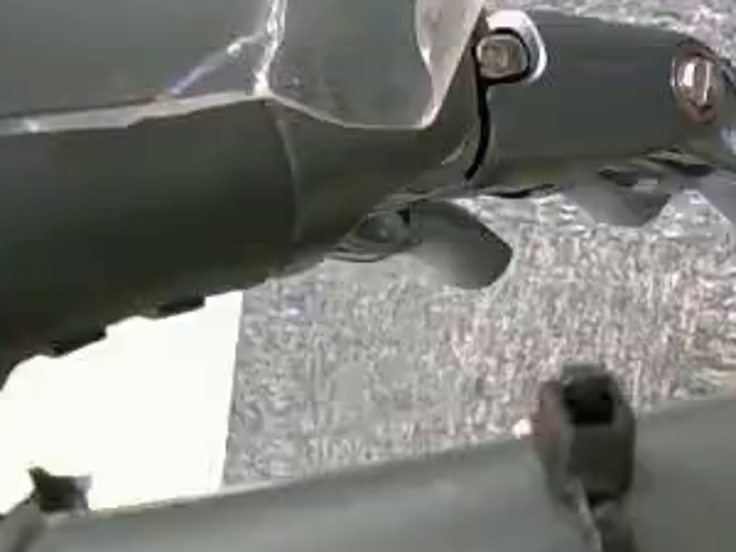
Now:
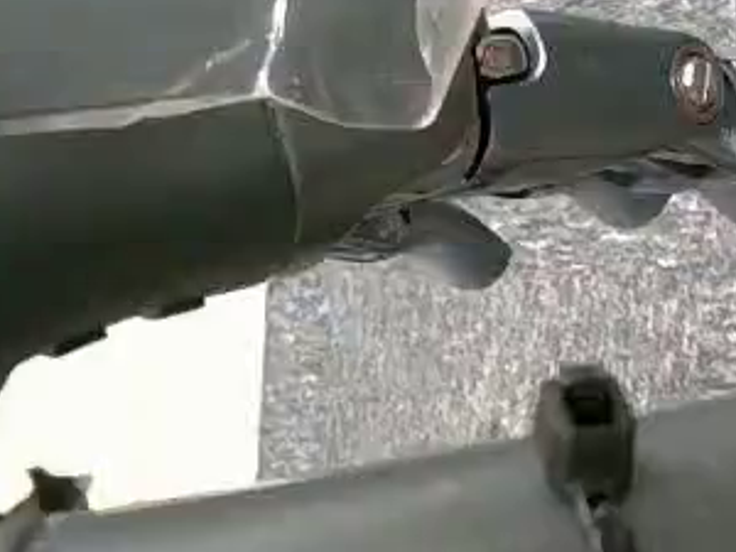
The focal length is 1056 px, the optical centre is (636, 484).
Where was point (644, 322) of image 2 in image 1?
[642, 293]
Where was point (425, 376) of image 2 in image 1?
[411, 325]
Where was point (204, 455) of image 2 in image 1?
[176, 383]
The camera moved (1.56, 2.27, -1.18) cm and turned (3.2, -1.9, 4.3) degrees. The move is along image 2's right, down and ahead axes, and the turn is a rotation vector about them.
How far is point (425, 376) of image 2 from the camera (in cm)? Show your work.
In image 1: (411, 325)
Lens distortion: small
Corrected for the turn = (411, 325) rotated by (-3.2, 1.9, -4.3) degrees = (440, 401)
Disparity in y = 401 − 376 = 25 px
Pixels from centre = 401 − 484 = -83 px
Depth = (focal length × move down − pixels from centre × move ahead) / disparity = (1056 × 2.27 − (-83) × (-1.18)) / 25 = (2397.12 − 97.94) / 25 = 2299.18 / 25 = 92.0 cm
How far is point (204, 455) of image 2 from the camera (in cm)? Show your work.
In image 1: (176, 383)
Lens distortion: small
Corrected for the turn = (176, 383) rotated by (-3.2, 1.9, -4.3) degrees = (214, 476)
Disparity in y = 476 − 455 = 21 px
Pixels from centre = 476 − 484 = -8 px
Depth = (focal length × move down − pixels from centre × move ahead) / disparity = (1056 × 2.27 − (-8) × (-1.18)) / 21 = (2397.12 − 9.44) / 21 = 2387.68 / 21 = 113.7 cm
